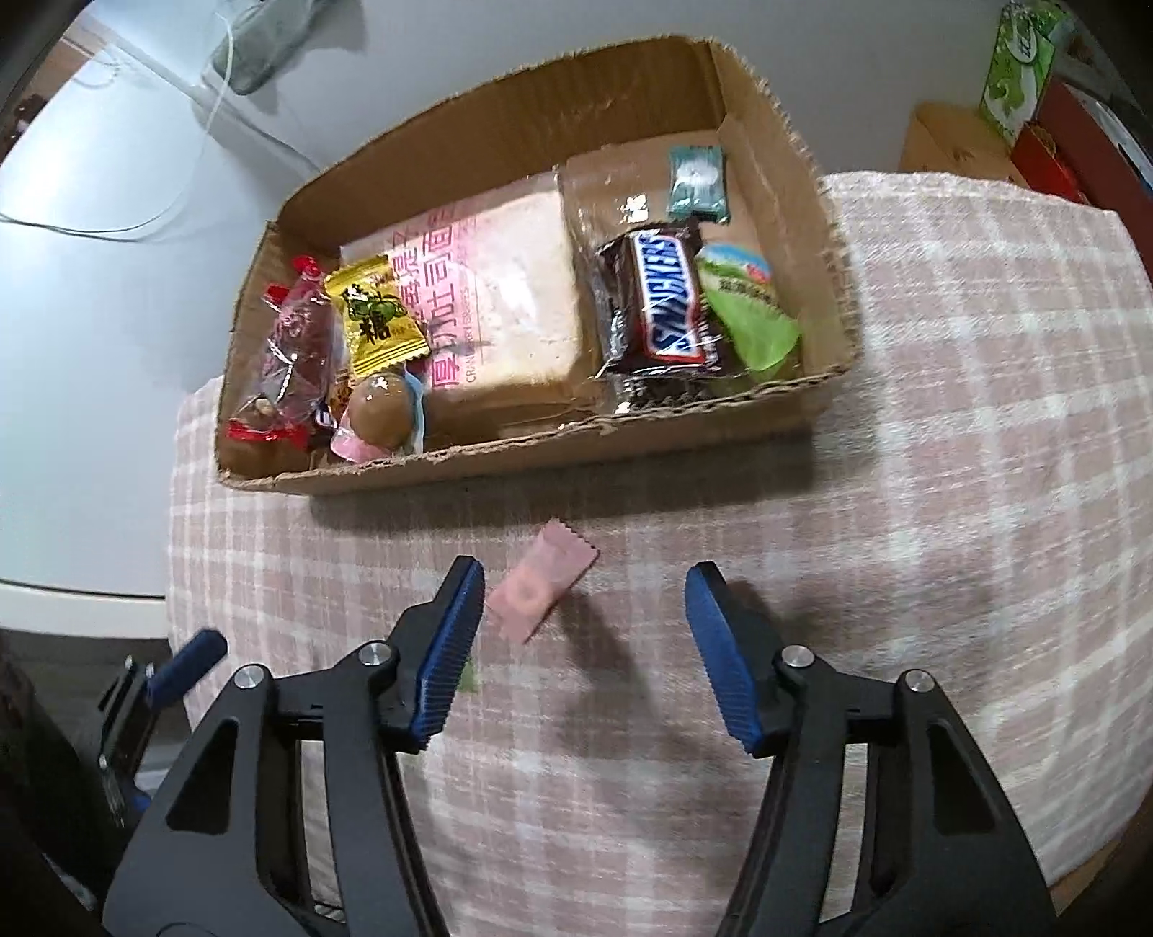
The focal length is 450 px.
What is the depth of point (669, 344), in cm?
12.9
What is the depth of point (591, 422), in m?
0.098
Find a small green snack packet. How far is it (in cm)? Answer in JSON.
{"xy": [694, 167], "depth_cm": 16.1}
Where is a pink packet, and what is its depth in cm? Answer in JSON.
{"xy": [558, 558], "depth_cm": 16.2}
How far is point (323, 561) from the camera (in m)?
0.204
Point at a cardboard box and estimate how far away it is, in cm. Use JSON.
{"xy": [526, 122], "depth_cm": 16.8}
